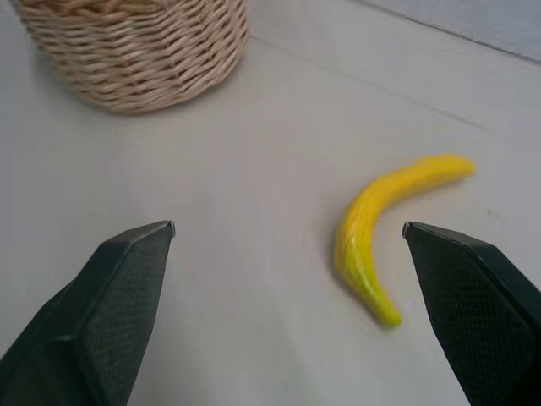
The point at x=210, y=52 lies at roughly 0.276 m from the camera.
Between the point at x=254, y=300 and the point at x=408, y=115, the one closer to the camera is the point at x=254, y=300.
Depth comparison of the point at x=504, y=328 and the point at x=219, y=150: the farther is the point at x=219, y=150.
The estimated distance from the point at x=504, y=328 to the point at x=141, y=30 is 0.266 m.
